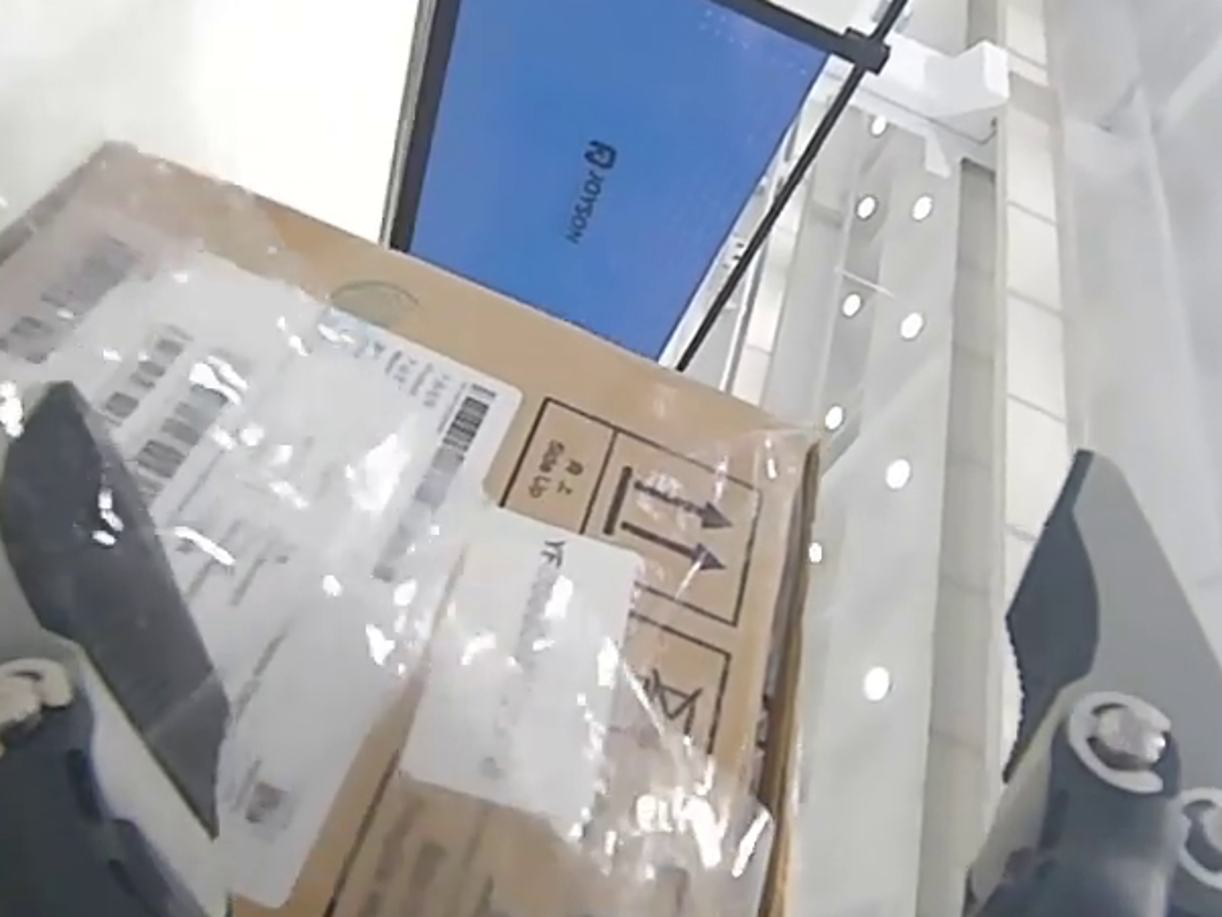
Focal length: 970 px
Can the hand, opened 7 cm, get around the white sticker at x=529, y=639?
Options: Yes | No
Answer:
Yes
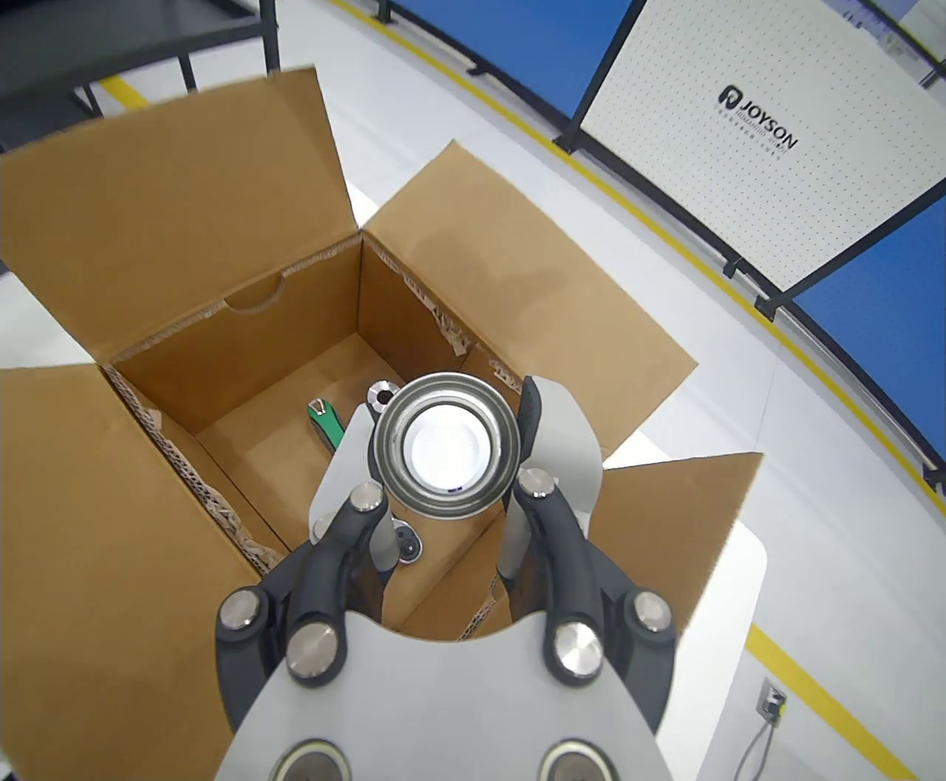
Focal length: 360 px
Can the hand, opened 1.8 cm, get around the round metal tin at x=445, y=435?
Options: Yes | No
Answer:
No
